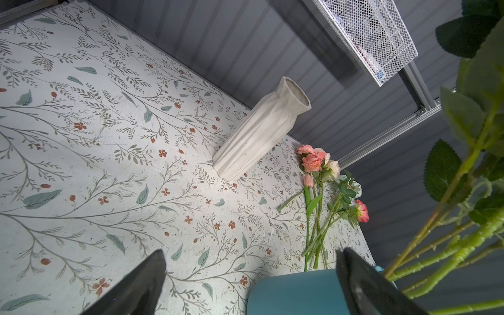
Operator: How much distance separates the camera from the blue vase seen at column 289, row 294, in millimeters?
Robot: 250
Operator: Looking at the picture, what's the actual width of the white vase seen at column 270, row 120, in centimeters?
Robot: 7.1
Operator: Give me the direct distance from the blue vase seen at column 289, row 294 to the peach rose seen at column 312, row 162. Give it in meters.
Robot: 0.478
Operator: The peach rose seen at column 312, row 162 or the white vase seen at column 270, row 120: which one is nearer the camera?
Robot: white vase
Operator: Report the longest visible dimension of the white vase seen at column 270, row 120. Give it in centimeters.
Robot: 24.4
